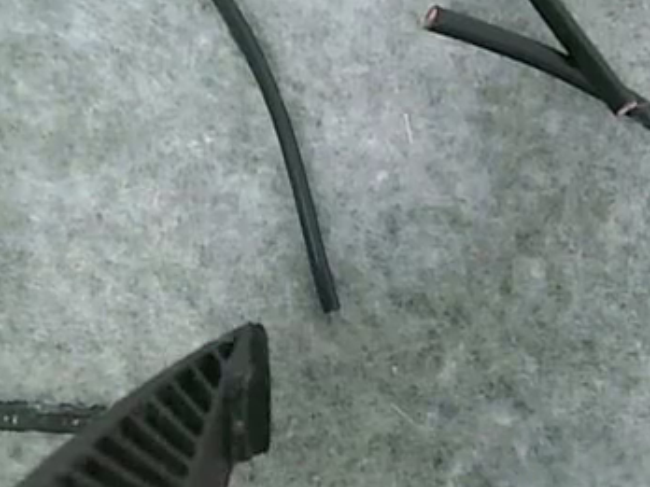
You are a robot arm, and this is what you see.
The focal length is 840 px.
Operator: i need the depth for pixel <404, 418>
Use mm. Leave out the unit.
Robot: 166
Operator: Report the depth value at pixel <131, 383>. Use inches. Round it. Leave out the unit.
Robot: 6
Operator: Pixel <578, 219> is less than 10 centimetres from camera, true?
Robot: no
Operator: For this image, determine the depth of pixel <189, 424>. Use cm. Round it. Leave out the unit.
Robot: 11
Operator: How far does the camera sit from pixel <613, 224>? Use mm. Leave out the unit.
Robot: 178
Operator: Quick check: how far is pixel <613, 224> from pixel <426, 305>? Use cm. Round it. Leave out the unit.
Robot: 4
